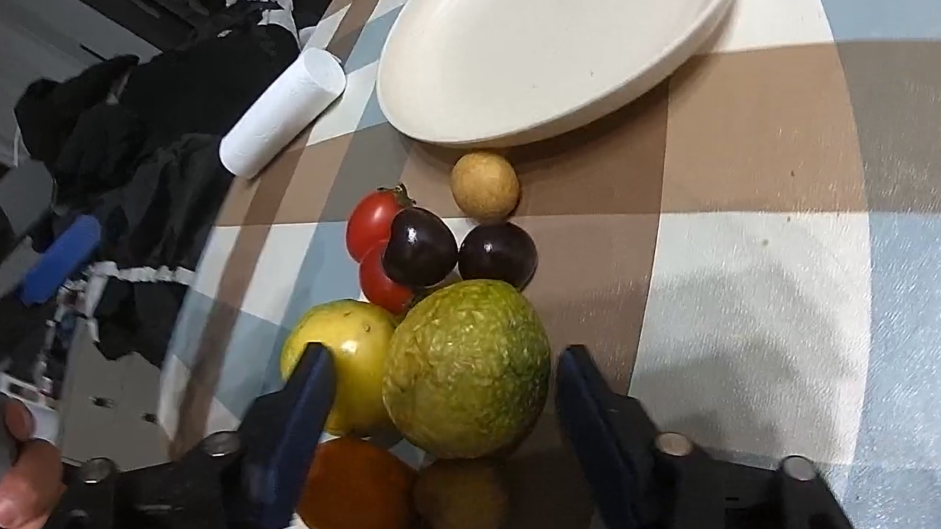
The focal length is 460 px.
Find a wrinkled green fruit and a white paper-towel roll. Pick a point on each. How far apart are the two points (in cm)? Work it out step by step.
Wrinkled green fruit: pixel (470, 354), depth: about 10.6 cm
White paper-towel roll: pixel (312, 81), depth: about 30.0 cm
Offset in the image plane: about 17.1 cm
Depth offset = 30.0 - 10.6 = 19.4 cm
Distance = sqrt(offset in the image plane^2 + depth offset^2) = sqrt(17.1^2 + 19.4^2) = 25.9 cm
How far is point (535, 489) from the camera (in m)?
0.119
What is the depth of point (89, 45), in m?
2.146
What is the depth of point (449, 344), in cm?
10.8
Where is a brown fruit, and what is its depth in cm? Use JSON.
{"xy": [354, 503], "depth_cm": 11.4}
